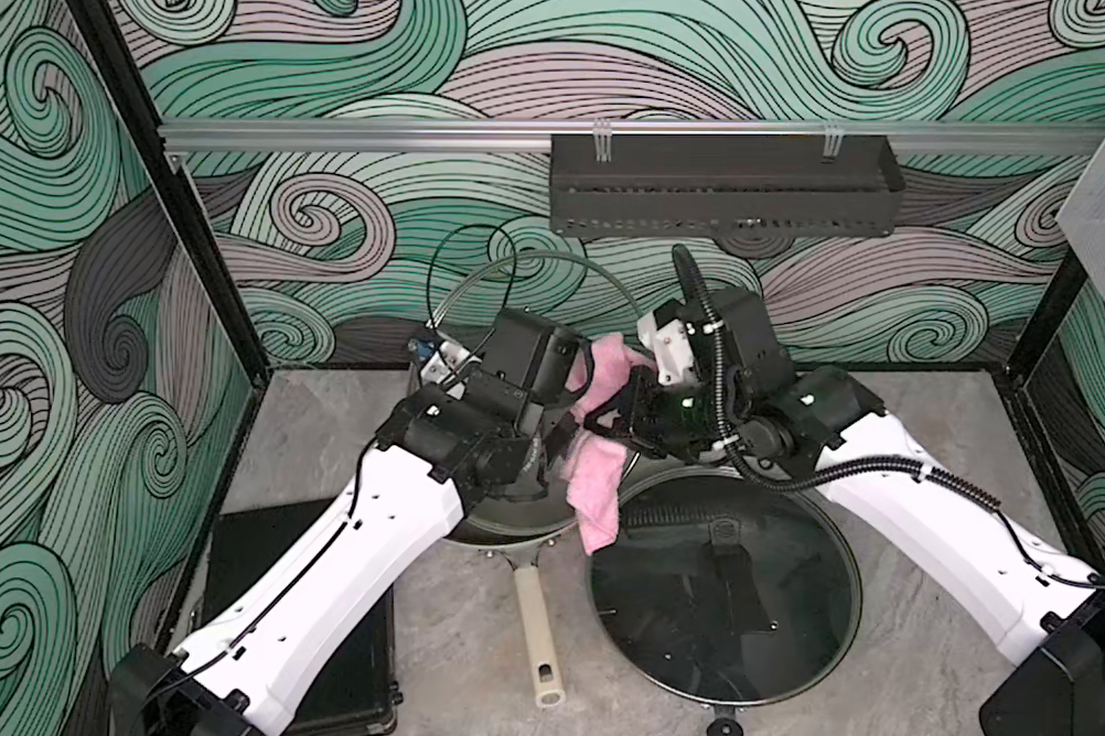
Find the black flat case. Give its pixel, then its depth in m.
(353, 678), 0.494 m
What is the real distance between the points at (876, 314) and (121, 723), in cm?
108.3
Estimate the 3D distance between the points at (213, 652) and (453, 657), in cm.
51.7
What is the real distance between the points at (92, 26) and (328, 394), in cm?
52.8
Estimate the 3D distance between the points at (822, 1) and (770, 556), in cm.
69.2
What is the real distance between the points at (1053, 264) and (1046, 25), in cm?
35.7
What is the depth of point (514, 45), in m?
0.910
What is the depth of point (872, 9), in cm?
87.6
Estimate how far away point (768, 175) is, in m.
0.975
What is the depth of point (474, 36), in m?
0.902
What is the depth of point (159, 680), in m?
0.428
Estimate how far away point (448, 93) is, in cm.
95.2
